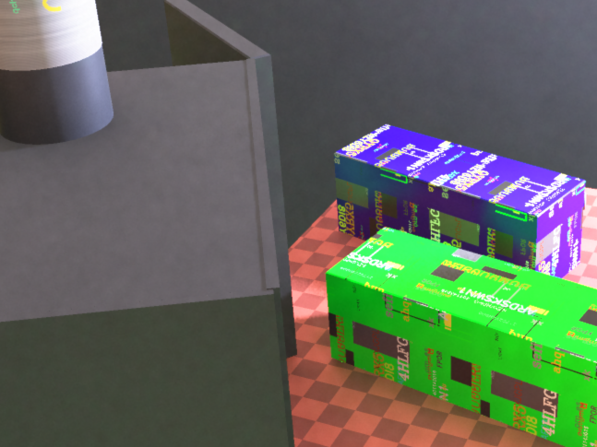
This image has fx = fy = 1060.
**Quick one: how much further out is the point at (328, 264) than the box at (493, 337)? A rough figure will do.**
Roughly 21 centimetres.

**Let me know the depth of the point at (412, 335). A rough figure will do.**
Roughly 69 centimetres.

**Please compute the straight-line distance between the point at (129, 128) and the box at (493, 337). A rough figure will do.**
Roughly 26 centimetres.

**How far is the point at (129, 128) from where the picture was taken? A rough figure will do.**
Roughly 56 centimetres.

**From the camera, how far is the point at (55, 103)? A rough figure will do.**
Roughly 54 centimetres.

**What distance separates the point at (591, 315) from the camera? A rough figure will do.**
Roughly 65 centimetres.

